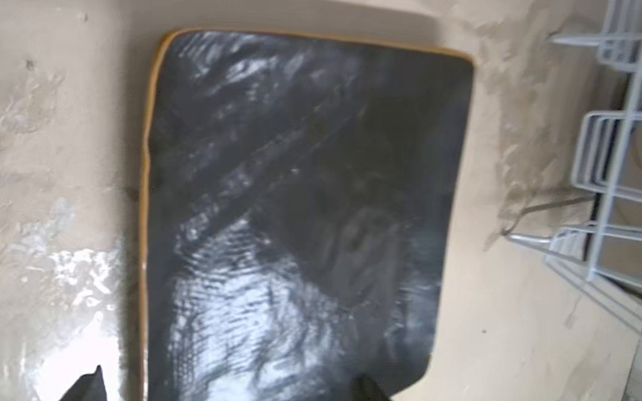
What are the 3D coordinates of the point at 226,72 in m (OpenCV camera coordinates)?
(-0.037, -0.046, 0.149)

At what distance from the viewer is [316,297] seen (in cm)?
21.7

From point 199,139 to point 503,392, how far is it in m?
0.442

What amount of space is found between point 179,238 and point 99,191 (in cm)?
3.5

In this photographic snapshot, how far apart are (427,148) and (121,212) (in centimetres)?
17.3

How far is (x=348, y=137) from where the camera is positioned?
0.680ft

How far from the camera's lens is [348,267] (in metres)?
0.232

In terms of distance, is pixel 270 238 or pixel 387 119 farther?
pixel 387 119

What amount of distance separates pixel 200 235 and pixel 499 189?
0.274 meters

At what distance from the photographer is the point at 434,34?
256 millimetres

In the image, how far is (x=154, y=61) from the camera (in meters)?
0.127

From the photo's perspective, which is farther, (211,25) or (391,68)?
(391,68)

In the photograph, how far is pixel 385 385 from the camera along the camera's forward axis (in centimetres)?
27.6

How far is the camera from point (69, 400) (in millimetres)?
73

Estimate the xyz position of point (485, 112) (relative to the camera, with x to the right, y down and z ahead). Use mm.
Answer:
(112, -60, 317)

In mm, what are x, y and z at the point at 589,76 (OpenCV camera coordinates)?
(231, -105, 416)

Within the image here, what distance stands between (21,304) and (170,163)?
7.5 cm

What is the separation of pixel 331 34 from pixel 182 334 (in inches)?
5.86

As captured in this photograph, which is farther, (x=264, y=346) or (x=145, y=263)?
(x=264, y=346)

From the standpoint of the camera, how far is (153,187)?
14.1 cm

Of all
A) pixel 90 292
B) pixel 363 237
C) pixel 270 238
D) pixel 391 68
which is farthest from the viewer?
pixel 363 237

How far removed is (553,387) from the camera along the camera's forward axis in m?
0.574

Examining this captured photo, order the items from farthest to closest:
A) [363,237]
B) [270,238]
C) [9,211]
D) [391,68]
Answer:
[363,237], [391,68], [270,238], [9,211]
